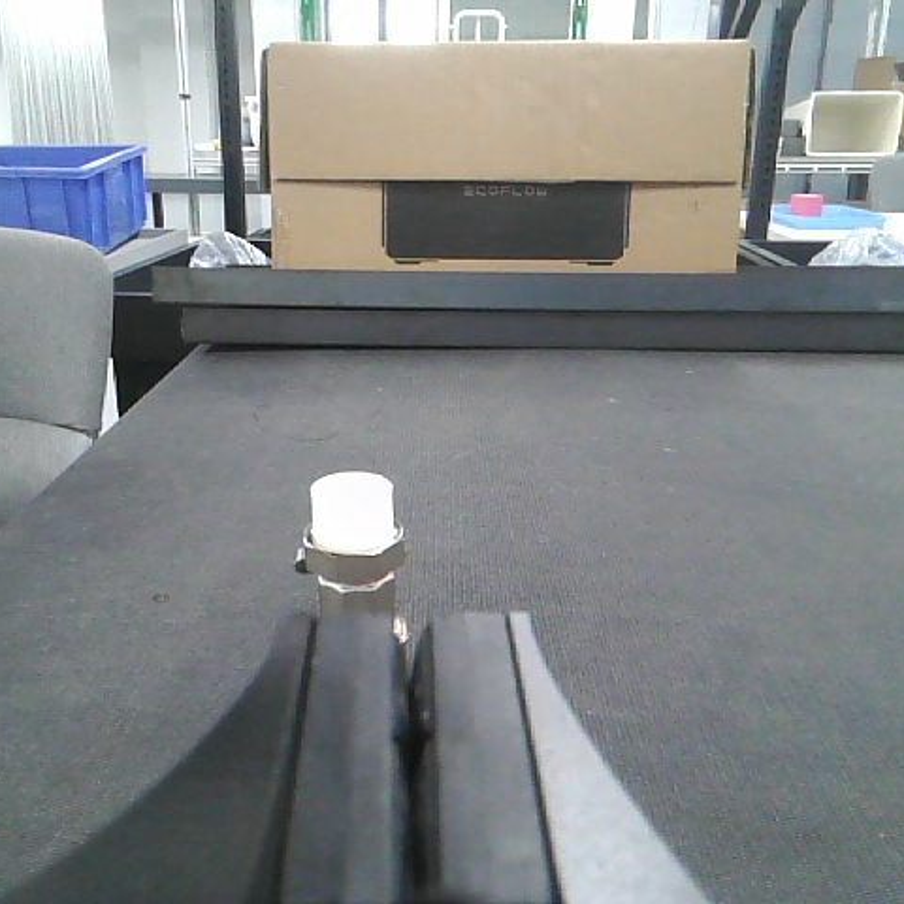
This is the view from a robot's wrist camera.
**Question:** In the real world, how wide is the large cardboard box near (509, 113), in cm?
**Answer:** 20.6cm or so.

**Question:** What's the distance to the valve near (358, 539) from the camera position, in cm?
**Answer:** Its depth is about 35.6cm.

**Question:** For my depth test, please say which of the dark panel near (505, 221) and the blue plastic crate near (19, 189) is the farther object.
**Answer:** The blue plastic crate is further away.

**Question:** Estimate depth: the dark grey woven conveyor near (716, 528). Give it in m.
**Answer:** Around 0.550m.

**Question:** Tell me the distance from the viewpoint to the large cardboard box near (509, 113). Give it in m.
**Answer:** 0.853m.

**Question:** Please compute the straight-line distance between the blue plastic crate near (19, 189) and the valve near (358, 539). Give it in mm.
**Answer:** Looks like 1201mm.

